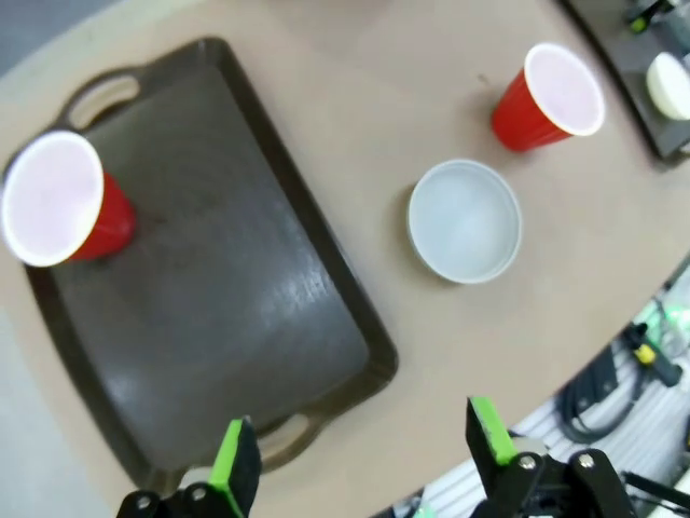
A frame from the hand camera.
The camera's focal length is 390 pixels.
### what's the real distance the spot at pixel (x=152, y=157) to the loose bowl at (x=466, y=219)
distance from the spot at pixel (x=152, y=157) to the loose bowl at (x=466, y=219) is roughly 30.6 cm

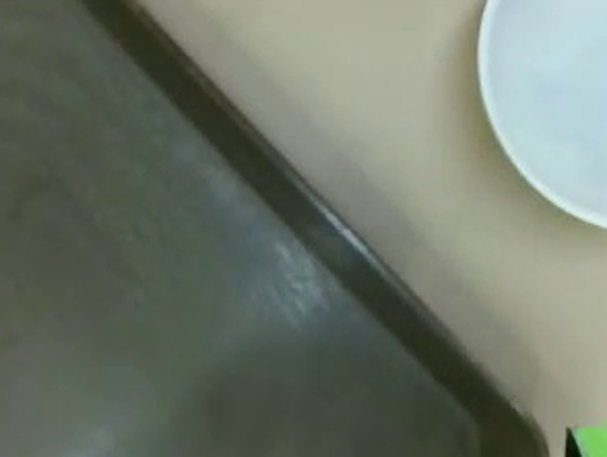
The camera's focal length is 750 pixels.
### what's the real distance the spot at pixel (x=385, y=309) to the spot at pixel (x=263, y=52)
distance from the spot at pixel (x=385, y=309) to the spot at pixel (x=263, y=52) is roughly 10.6 cm

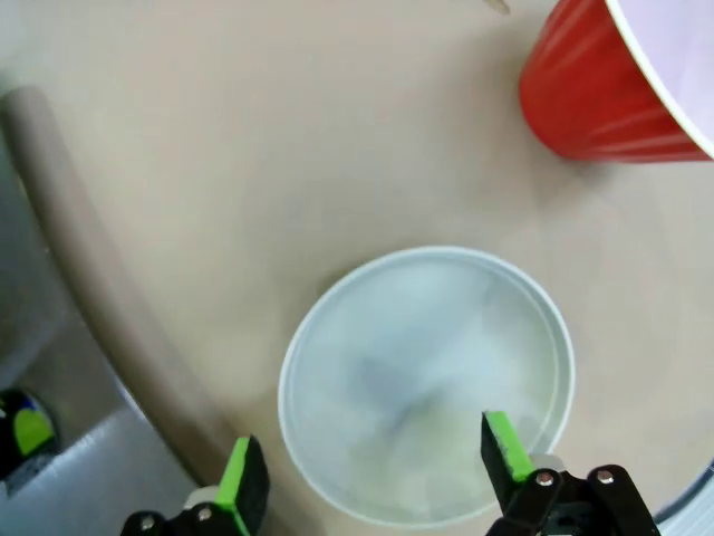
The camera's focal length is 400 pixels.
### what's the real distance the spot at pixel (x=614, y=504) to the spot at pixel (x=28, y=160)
distance from the spot at pixel (x=614, y=504) to the spot at pixel (x=28, y=160) is roughly 26.9 cm

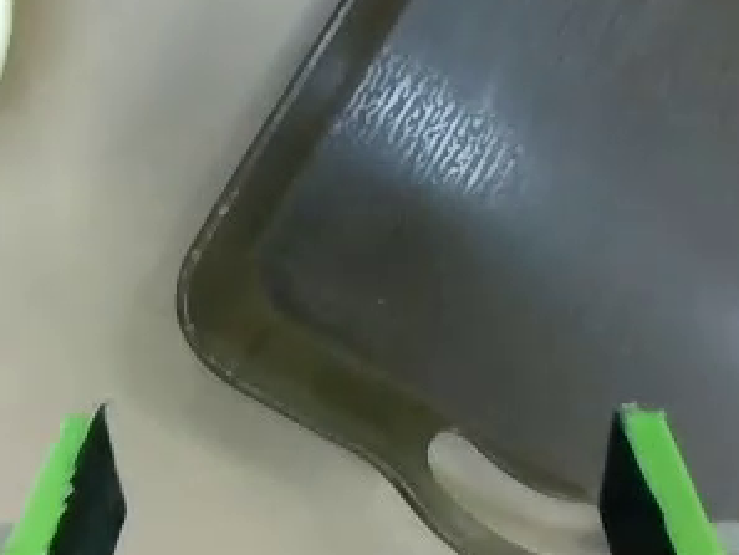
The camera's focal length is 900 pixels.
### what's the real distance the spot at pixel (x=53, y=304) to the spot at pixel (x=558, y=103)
distance from the spot at pixel (x=53, y=304) to the spot at pixel (x=558, y=103) is roughly 17.6 cm

